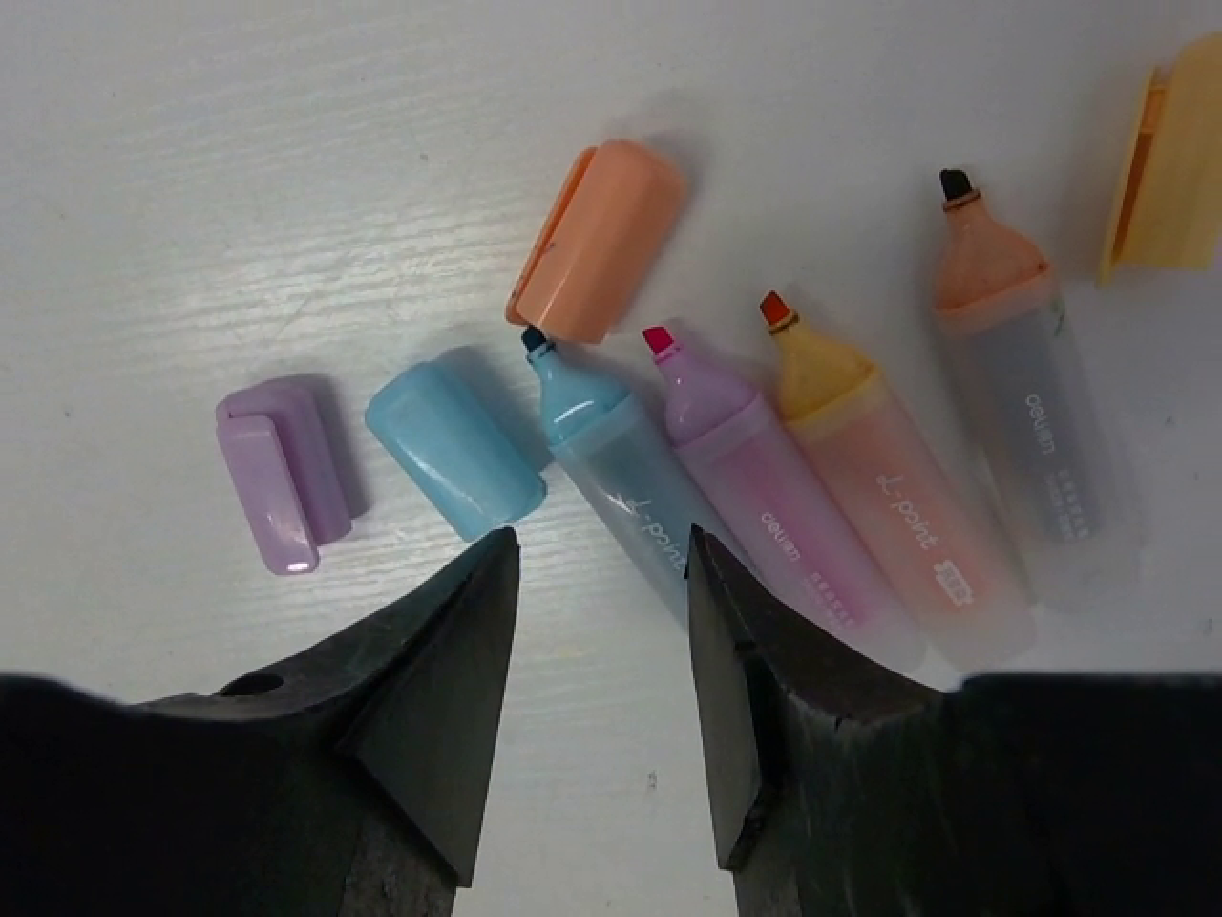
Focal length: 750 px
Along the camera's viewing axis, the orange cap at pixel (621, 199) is 5.7 inches out.
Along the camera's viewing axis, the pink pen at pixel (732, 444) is 6.5 inches out.
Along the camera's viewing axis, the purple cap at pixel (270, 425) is 6.7 inches out.
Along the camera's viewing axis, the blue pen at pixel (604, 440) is 6.6 inches out.
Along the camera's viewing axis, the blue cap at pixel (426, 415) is 6.5 inches out.
